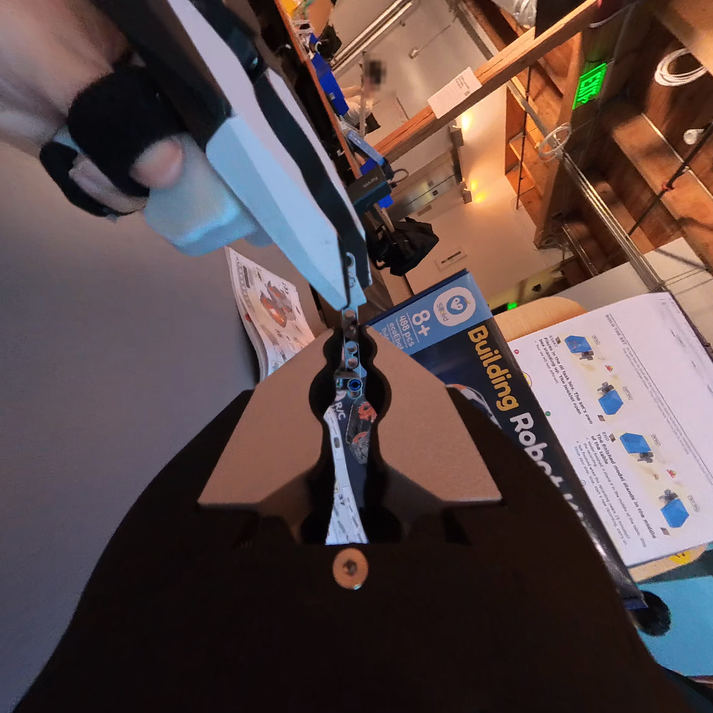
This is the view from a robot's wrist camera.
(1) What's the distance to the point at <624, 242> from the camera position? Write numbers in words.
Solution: Three thousand six hundred thirty-six millimetres
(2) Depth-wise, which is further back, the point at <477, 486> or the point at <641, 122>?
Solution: The point at <641, 122>
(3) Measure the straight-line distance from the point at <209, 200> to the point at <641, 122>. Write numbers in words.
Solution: Five thousand one hundred eighty-one millimetres
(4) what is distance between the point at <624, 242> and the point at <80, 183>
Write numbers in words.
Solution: Four thousand nine hundred sixty-nine millimetres
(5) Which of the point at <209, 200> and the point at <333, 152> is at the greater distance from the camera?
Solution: The point at <333, 152>
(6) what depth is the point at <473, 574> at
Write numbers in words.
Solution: Fifty millimetres
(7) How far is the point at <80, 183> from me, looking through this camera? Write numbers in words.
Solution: One hundred thirty-one millimetres
